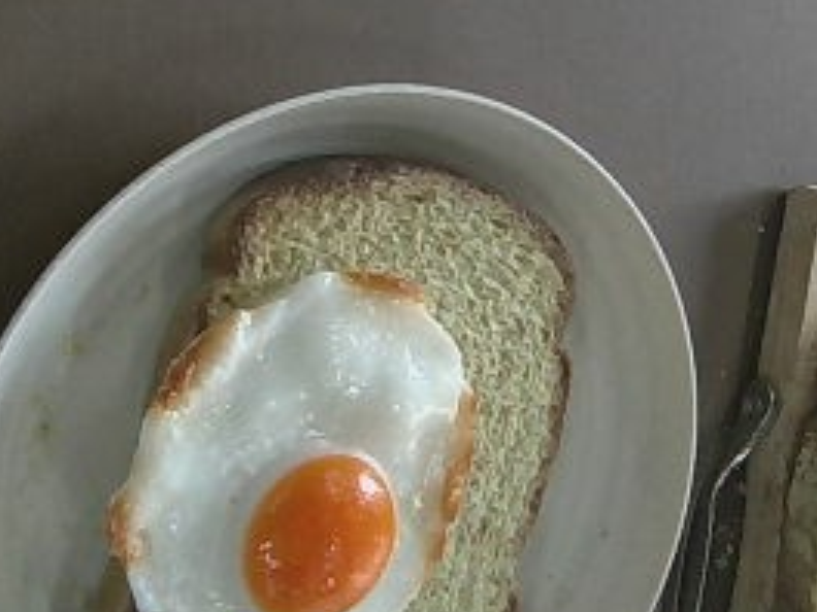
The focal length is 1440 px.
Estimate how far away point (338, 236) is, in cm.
33.6
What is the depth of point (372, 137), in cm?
34.5
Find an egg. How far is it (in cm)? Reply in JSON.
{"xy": [283, 508], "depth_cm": 32.5}
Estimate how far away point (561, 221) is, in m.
0.378
